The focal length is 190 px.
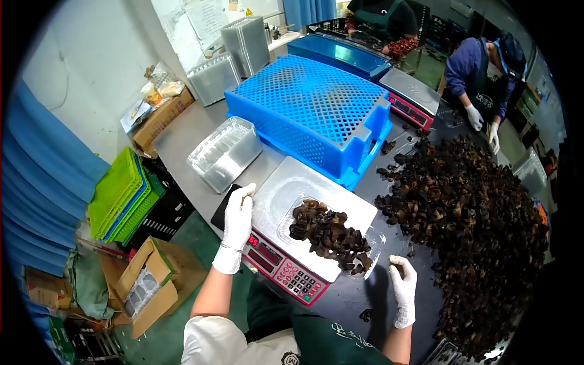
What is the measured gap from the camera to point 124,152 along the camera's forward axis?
916 mm

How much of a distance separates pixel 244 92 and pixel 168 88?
56.9 centimetres

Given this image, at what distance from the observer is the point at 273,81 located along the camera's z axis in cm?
60.3

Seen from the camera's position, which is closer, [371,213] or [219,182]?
[371,213]

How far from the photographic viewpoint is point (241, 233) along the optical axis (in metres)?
0.343

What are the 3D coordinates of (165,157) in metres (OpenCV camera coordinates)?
(-0.573, -0.135, 0.756)

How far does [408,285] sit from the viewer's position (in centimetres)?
28.4

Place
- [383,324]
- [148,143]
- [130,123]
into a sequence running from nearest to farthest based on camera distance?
[383,324]
[130,123]
[148,143]

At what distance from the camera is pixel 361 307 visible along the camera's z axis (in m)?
0.411

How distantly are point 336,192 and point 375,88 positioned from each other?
0.417 m

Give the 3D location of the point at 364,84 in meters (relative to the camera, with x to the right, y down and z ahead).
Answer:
(0.285, -0.361, 0.553)

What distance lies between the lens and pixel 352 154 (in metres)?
0.498

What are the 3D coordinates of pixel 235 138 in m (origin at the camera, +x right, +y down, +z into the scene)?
(-0.167, -0.155, 0.597)

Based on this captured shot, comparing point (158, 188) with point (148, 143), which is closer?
point (148, 143)

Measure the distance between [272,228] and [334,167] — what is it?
0.245m

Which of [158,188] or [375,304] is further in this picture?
[158,188]

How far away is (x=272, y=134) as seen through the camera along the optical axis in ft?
2.068

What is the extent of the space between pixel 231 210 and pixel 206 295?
18.8 centimetres

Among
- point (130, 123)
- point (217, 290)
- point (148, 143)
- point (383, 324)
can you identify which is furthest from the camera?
point (148, 143)

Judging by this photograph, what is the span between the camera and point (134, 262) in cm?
74.0

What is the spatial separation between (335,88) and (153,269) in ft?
4.078

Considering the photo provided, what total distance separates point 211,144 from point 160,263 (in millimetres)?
736

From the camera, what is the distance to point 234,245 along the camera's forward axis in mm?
339
